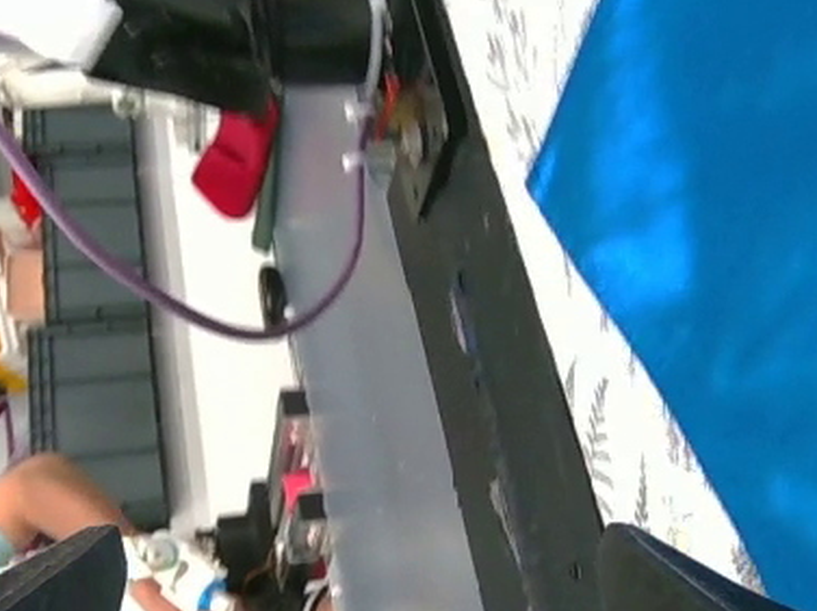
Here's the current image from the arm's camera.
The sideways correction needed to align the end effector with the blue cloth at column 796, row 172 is 87 millimetres right.
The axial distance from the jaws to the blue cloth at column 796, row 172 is 68 millimetres.
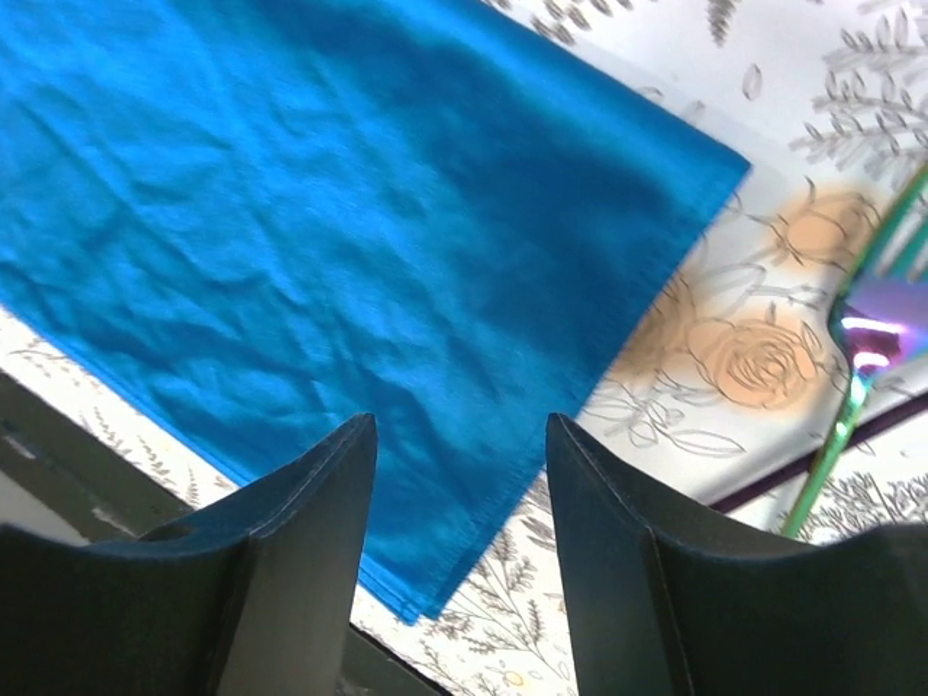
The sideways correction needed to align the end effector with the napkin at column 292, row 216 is 61 millimetres left.
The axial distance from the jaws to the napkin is 87 millimetres.
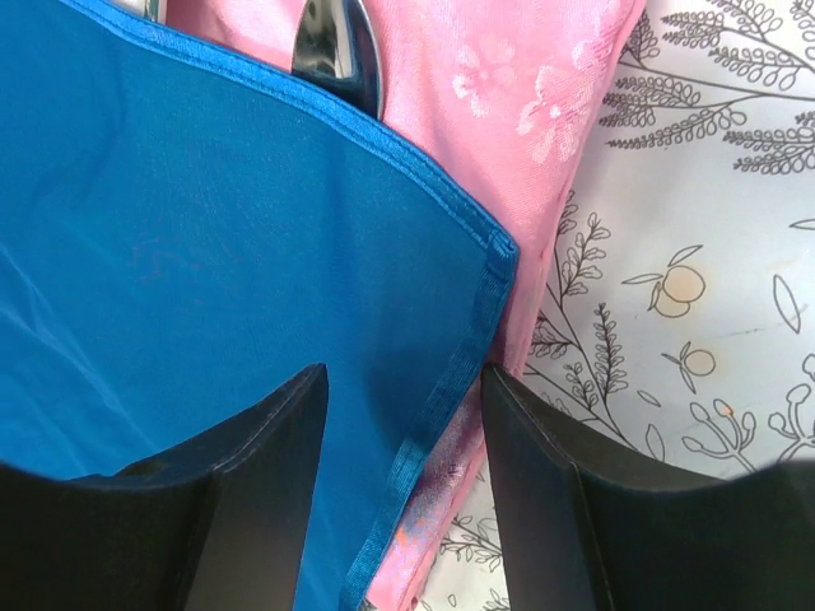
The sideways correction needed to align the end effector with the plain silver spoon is 19 millimetres left.
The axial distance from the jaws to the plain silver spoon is 62 millimetres.
